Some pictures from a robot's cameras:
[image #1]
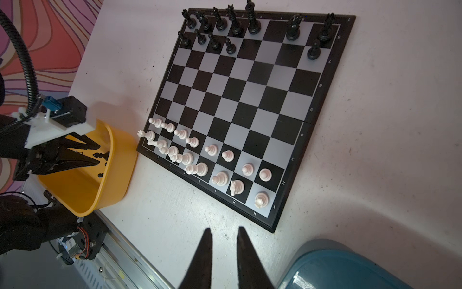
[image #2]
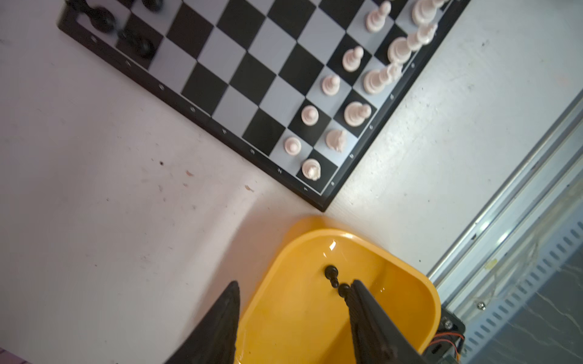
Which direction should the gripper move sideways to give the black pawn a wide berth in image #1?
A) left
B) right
A
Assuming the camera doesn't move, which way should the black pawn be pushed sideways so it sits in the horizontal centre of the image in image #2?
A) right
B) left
A
